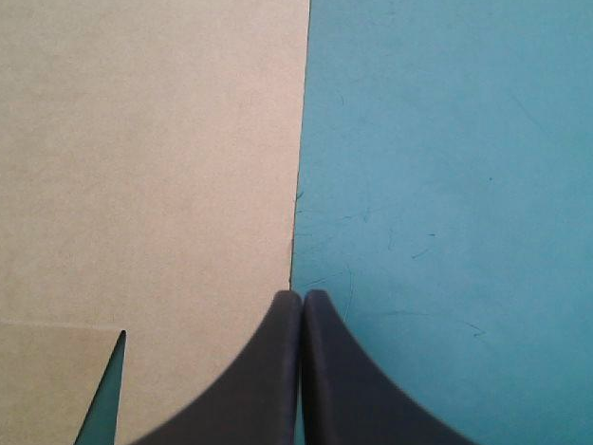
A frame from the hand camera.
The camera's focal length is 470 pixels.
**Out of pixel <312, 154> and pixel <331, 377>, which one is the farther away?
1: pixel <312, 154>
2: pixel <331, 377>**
1

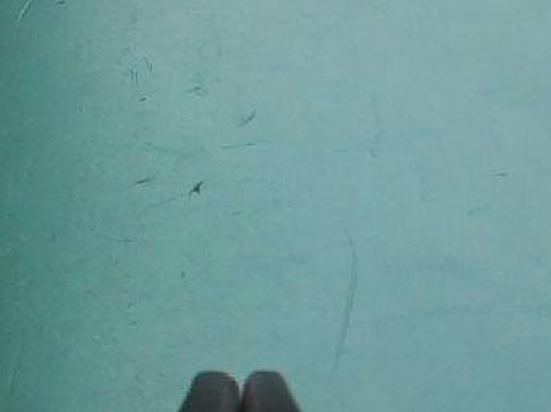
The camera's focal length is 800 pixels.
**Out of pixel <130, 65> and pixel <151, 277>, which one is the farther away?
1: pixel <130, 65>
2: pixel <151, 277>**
1

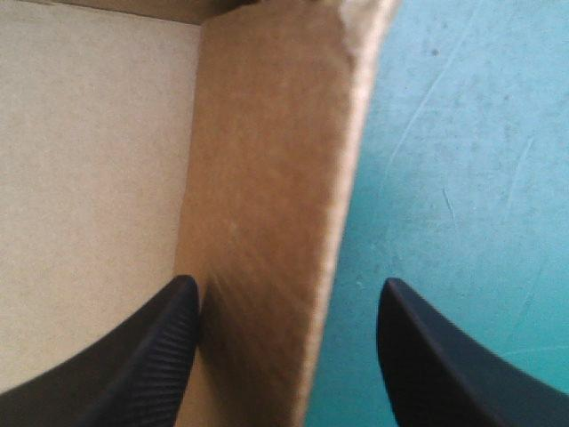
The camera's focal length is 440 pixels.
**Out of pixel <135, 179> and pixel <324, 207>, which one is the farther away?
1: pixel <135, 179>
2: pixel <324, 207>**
1

